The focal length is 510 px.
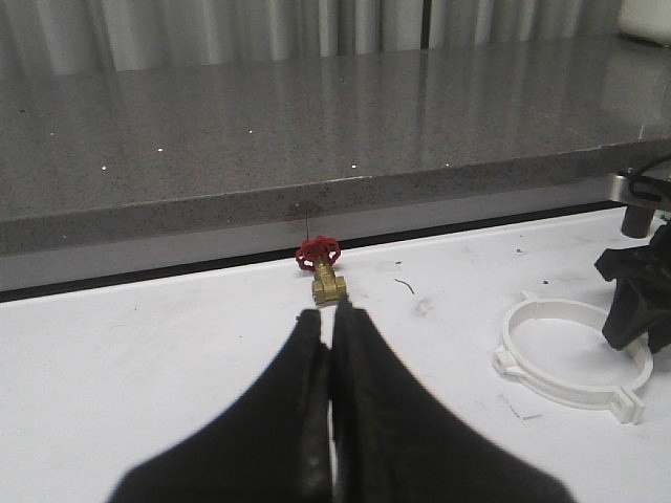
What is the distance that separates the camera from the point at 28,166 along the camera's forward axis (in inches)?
25.18

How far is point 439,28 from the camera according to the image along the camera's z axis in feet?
3.88

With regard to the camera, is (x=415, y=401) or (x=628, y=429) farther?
(x=628, y=429)

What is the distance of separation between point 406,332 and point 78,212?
1.169ft

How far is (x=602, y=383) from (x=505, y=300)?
0.12 meters

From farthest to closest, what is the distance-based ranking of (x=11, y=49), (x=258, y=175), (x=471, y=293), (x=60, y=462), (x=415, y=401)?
(x=11, y=49) → (x=258, y=175) → (x=471, y=293) → (x=60, y=462) → (x=415, y=401)

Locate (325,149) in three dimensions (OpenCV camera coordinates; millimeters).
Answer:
(-14, -102, 665)

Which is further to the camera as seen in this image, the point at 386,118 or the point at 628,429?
the point at 386,118

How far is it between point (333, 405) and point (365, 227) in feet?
1.73

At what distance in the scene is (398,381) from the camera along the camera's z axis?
0.286 ft

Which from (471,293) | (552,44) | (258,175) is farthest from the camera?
(552,44)

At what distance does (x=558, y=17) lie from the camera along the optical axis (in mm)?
1256

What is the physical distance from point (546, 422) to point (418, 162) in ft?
1.04

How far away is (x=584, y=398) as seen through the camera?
1.355 feet

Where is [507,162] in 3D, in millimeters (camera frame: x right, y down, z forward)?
(206, -78, 619)

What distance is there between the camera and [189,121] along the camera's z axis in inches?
30.60

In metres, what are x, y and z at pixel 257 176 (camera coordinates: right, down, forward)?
(-0.092, -0.060, 0.598)

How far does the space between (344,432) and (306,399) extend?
0.01m

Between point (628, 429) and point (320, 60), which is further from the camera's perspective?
point (320, 60)

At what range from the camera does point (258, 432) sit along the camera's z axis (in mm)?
70

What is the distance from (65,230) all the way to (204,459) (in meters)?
0.55

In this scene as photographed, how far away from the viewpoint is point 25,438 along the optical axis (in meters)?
0.41

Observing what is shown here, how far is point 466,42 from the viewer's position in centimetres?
121.7
